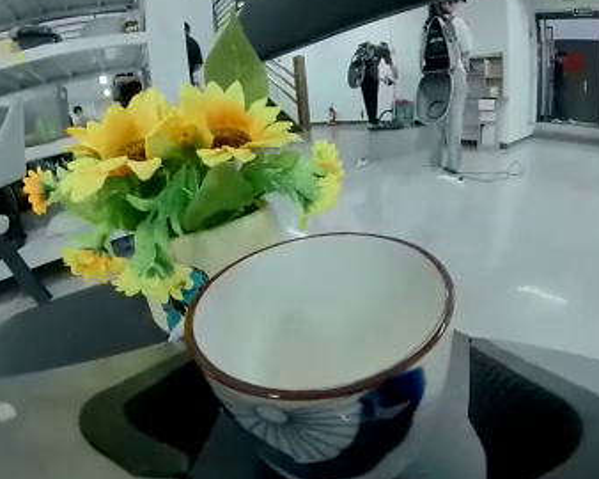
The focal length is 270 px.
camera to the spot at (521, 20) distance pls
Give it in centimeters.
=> approximately 239 cm
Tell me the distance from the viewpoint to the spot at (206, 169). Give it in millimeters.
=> approximately 128 mm
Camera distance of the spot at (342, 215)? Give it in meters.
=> approximately 1.53 m
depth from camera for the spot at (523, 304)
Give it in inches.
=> approximately 26 in
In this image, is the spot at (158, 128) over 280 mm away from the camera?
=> no
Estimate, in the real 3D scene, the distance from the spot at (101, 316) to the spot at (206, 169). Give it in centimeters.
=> approximately 20 cm
